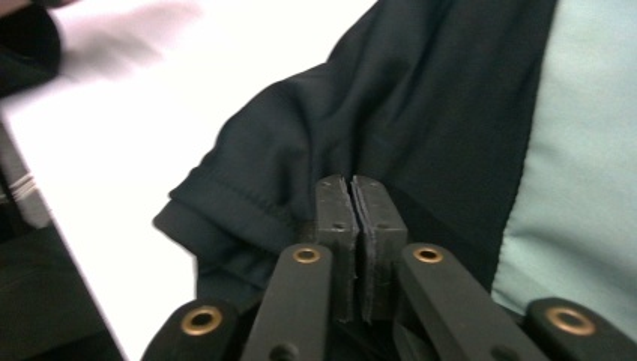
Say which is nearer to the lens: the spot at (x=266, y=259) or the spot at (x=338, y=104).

spot at (x=266, y=259)

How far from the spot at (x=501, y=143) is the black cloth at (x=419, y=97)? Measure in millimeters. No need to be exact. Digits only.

34

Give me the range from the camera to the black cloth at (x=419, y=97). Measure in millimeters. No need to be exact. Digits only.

127

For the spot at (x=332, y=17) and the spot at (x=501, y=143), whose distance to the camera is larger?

spot at (x=332, y=17)

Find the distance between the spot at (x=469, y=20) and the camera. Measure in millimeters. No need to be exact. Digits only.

128

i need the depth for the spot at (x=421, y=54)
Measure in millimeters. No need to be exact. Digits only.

133

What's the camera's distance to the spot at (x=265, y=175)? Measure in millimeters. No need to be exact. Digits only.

122

